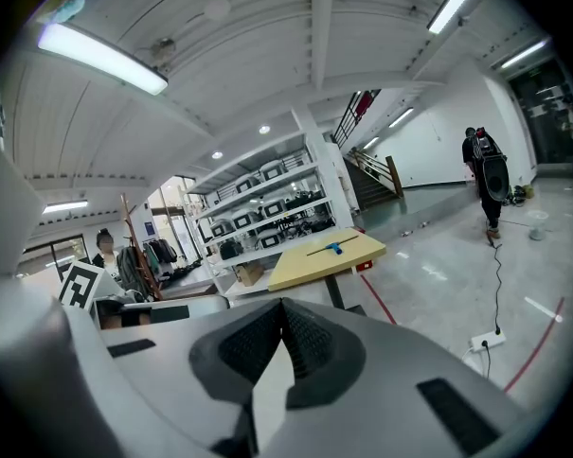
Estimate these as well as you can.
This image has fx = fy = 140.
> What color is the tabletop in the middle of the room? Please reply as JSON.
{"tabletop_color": "yellow"}
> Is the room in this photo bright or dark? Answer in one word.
Bright
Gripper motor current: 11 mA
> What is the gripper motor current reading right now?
It reads 11 mA.
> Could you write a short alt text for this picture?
A wide-angle view past a gripper's jaws shows a room with a small table, stocked white shelves, hanging clothes and a staircase.
> How far from the spot at (x=333, y=249) is the surface at (x=167, y=296), in metres? Round it. Answer in a sentence.
I'd say 4.2 meters.
> hey which is further back, the surface at (x=369, y=271) or the spot at (x=333, y=249)
Answer in a sentence.
The surface at (x=369, y=271) is the more distant one.
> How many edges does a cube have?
A cube has twelve edges.
